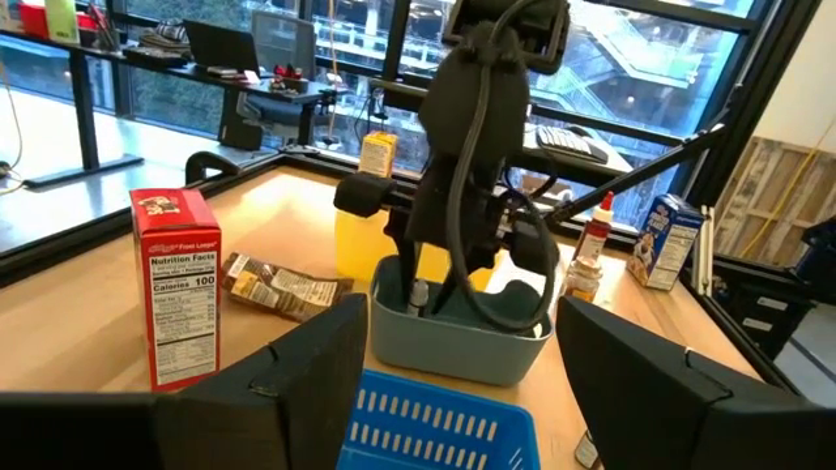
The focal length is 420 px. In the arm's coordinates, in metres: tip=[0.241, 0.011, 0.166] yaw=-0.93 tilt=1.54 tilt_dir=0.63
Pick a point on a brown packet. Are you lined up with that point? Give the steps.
Brown packet: at (294, 294)
Spot straight below the gripper: below the picture
Offset right in the picture ≈ -0.096 m
Offset up in the picture ≈ 0.264 m
Picture right, in the arm's axes = (cos(yaw), sin(yaw)) = (cos(-0.93), sin(-0.93)) = (0.598, -0.802)
Picture up, in the arm's axes = (-sin(yaw), cos(yaw)) = (0.802, 0.598)
Move = offset right × picture right + offset up × picture up = -0.096 × (0.598, -0.802) + 0.264 × (0.802, 0.598) = (0.154, 0.235) m
Target = tip + move = (0.241, 0.011) + (0.154, 0.235) = (0.395, 0.246) m
Length of the move = √(0.154² + 0.235²) = 0.281 m
Lined up (within 0.02 m)? 0.281 ≥ 0.02, so no
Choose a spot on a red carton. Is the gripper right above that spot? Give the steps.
Red carton: at (175, 226)
Spot straight below the gripper: below the picture
Offset right in the picture ≈ -0.142 m
Offset up in the picture ≈ 0.133 m
Picture right, in the arm's axes = (cos(yaw), sin(yaw)) = (cos(-0.93), sin(-0.93)) = (0.598, -0.802)
Picture up, in the arm's axes = (-sin(yaw), cos(yaw)) = (0.802, 0.598)
Move = offset right × picture right + offset up × picture up = -0.142 × (0.598, -0.802) + 0.133 × (0.802, 0.598) = (0.022, 0.193) m
Target = tip + move = (0.241, 0.011) + (0.022, 0.193) = (0.263, 0.204) m
Length of the move = √(0.022² + 0.193²) = 0.194 m
Lined up (within 0.02 m)? 0.194 ≥ 0.02, so no
